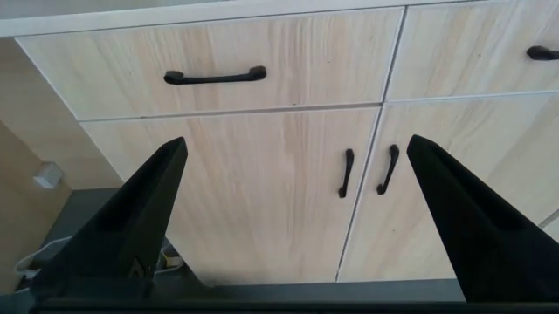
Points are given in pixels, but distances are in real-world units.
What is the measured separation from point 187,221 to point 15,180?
889 millimetres

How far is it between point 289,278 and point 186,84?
38.11 inches

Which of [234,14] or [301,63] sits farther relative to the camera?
[301,63]

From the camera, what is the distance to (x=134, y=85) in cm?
38.8

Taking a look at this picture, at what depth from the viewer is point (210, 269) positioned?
1016 mm

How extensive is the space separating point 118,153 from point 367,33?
440 millimetres

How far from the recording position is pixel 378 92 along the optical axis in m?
0.423

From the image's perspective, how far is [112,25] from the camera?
323 millimetres

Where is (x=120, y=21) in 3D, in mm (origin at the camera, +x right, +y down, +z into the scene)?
(-177, -151, 319)

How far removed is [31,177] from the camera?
118.0 centimetres

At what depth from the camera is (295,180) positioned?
0.591m

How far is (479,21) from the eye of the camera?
0.352 metres

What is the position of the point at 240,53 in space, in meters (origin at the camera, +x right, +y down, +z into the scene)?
(-0.049, -0.129, 0.360)

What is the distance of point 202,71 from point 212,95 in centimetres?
4.1

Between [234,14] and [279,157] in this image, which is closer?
[234,14]

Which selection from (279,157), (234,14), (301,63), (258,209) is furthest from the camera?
(258,209)

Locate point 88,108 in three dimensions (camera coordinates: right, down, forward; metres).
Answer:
(-0.277, -0.070, 0.415)

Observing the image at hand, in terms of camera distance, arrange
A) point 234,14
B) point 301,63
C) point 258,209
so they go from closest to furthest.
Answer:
point 234,14
point 301,63
point 258,209

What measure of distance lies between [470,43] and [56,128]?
1.348m

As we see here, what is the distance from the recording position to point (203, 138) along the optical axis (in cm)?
47.7

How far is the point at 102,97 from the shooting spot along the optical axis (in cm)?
40.1

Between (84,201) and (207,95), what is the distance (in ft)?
3.945

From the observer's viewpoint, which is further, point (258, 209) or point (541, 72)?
point (258, 209)
